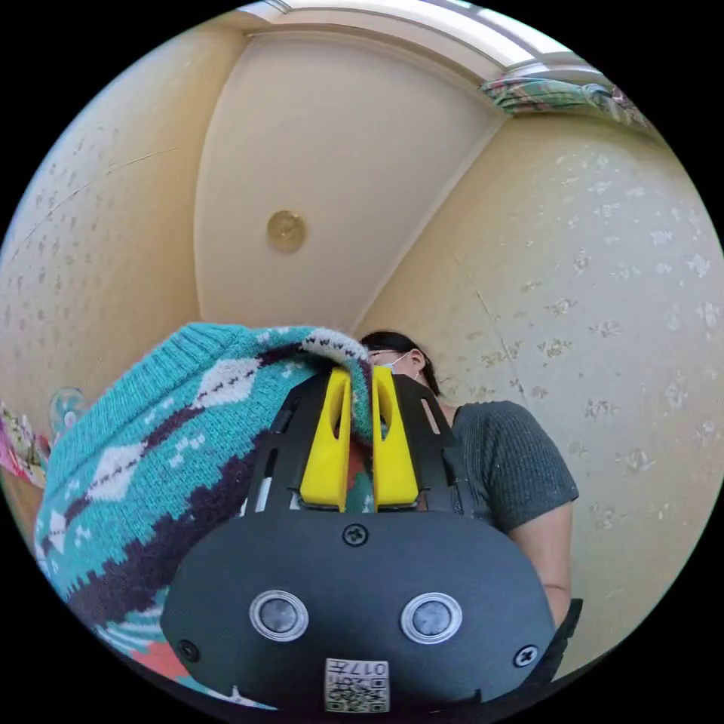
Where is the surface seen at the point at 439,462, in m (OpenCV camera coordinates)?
(0.027, 0.033, 0.070)

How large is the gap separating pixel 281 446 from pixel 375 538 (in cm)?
4.8

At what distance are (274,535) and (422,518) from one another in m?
0.041

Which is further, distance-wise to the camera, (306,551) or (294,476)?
(294,476)

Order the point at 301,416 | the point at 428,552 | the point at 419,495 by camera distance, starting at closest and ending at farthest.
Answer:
the point at 428,552, the point at 419,495, the point at 301,416

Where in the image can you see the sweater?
(151, 454)

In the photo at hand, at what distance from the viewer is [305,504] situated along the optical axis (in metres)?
0.061

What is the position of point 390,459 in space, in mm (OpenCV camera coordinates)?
(9, 32, 72)

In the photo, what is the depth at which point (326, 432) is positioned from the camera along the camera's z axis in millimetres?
81

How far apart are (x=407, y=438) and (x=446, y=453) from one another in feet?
0.053

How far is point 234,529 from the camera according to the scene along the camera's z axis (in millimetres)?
43

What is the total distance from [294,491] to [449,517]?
0.160 feet

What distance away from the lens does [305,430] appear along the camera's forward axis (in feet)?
0.266

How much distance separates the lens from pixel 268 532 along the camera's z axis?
0.044 meters

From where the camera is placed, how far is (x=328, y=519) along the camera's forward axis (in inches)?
1.93

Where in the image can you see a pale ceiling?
(301, 151)

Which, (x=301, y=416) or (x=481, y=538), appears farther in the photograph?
(x=301, y=416)

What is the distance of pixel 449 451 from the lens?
0.074m

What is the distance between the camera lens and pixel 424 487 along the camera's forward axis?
63mm
